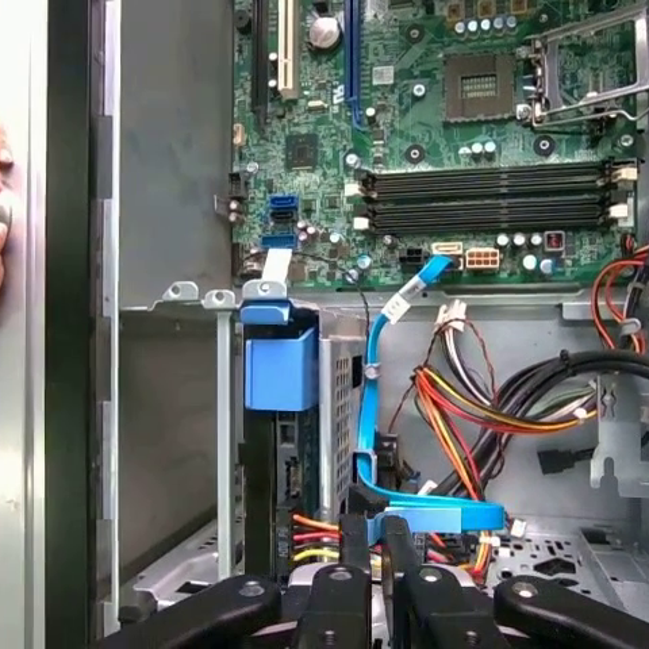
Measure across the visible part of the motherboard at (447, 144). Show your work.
Actual size ~ 24.2 cm
Endpoints: (233, 144), (637, 144)
Apparent size = 637 - 233 = 404 px
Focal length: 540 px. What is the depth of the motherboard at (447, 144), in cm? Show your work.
Distance = focal length * actual size / apparent size = 540 * 24.2 / 404 = 32.3 cm
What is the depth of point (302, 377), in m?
0.195
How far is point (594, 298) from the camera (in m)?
0.289
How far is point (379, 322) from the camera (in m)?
0.280
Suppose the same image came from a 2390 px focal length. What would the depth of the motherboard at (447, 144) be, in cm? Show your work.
Distance = focal length * actual size / apparent size = 2390 * 24.2 / 404 = 143.2 cm
